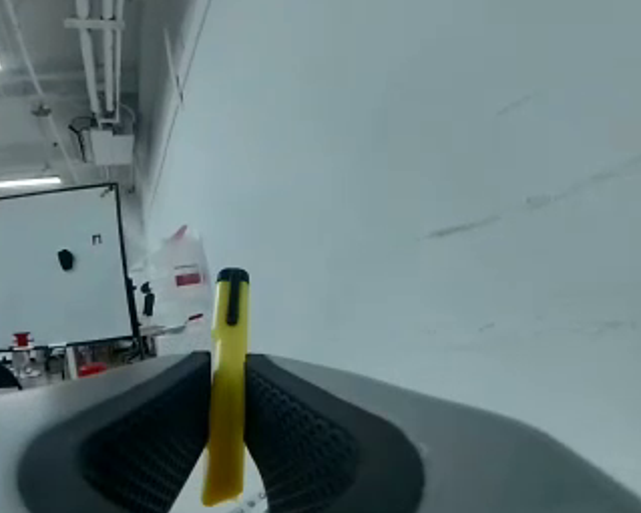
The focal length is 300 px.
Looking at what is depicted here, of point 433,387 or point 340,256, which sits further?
point 340,256

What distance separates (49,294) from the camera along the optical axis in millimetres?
1181

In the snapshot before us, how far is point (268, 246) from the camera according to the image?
33.65 inches

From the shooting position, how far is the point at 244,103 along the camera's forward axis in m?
0.824

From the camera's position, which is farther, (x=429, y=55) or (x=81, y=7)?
(x=81, y=7)

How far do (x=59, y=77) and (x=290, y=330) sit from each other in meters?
3.337

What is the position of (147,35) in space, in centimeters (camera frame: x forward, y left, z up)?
(184.9, 137.0, 187.9)

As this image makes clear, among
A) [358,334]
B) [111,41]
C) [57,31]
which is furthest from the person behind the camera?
[57,31]

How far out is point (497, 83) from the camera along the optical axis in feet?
1.025

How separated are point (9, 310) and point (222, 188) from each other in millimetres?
1366

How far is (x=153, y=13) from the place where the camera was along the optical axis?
1.625 m

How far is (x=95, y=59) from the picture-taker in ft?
5.717

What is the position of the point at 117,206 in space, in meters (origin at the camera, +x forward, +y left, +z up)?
(1.397, 1.104, 0.256)

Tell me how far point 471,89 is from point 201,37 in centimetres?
118.5

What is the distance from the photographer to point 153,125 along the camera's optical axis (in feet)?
7.693

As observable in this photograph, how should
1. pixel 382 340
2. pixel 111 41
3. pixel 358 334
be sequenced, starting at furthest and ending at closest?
pixel 111 41 → pixel 358 334 → pixel 382 340

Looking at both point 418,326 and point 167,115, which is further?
point 167,115

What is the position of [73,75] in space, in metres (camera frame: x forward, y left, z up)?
(2.013, 2.401, 1.806)

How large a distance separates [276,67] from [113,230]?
1.294m

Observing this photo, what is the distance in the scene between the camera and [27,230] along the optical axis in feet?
3.730

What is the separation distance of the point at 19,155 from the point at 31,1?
2.771m

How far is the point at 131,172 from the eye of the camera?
4207 millimetres

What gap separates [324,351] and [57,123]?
13.110 ft
